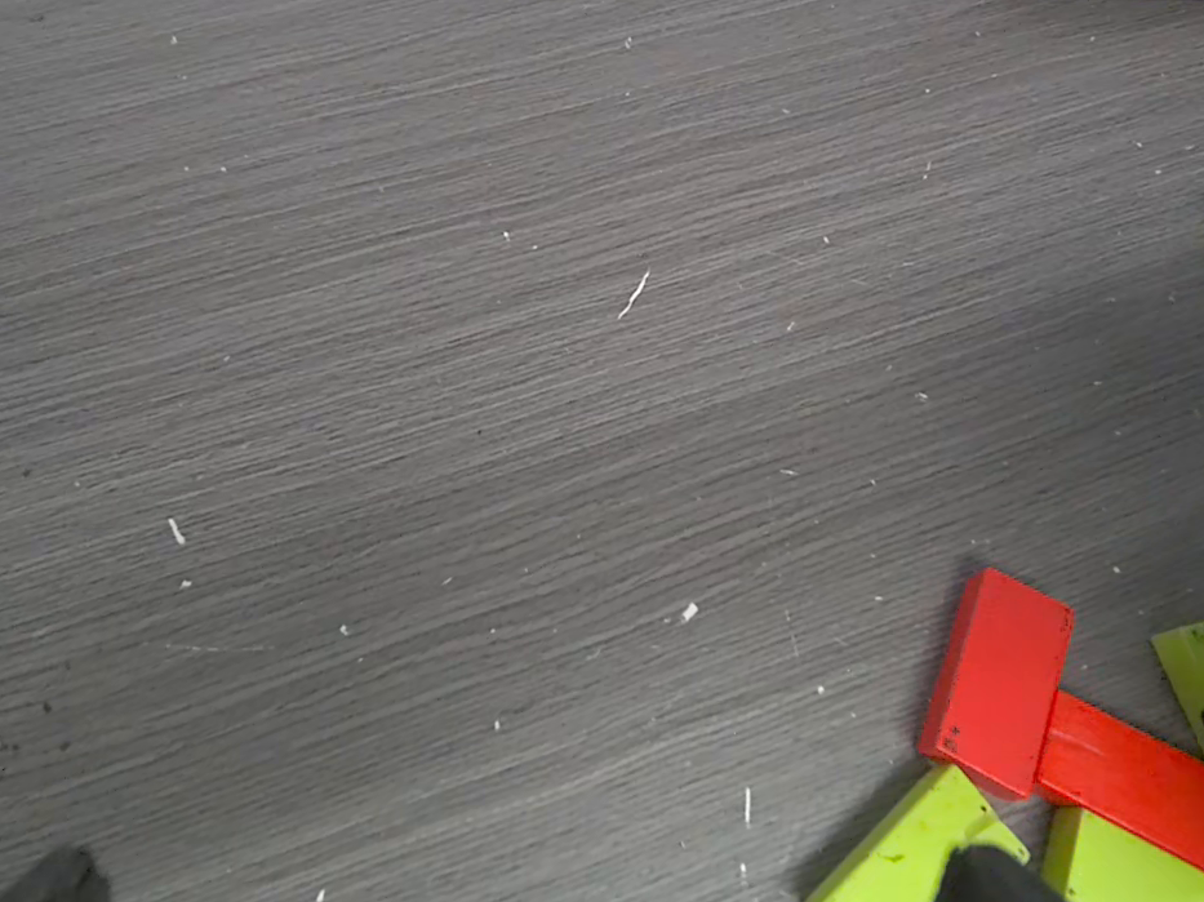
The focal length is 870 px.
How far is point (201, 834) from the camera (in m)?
0.260
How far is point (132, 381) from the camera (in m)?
0.321
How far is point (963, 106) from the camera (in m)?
0.378
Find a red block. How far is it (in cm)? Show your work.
Location: (1109, 769)
Edge pixels: (1125, 830), (1168, 745)
Apparent size = √((1168 − 1125)² + (830 − 745)²) = 95 px
Actual size ≈ 2.8 cm
Depth = focal length × actual size / apparent size = 870 × 2.8 / 95 = 25.6 cm
